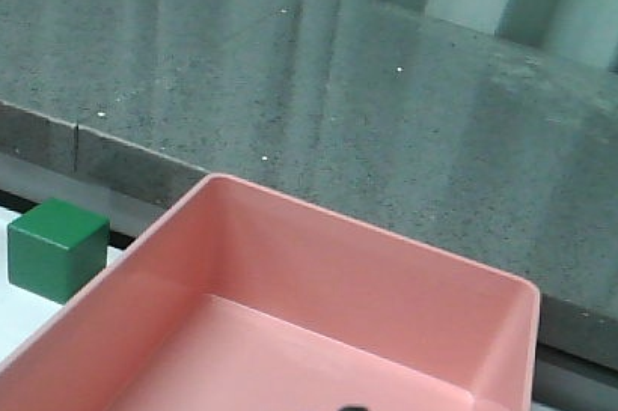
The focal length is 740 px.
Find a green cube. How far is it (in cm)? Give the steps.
Location: (58, 238)
Endpoints: (38, 293), (71, 206)
Span in pixels = sqrt((71 - 38)^2 + (293 - 206)^2) = 93 px
Real span: about 6.6 cm
Distance = focal length * real span / span in pixels = 740 * 6.6 / 93 = 52.5 cm
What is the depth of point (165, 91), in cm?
63.1
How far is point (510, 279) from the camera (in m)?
0.492
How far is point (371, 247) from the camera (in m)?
0.507
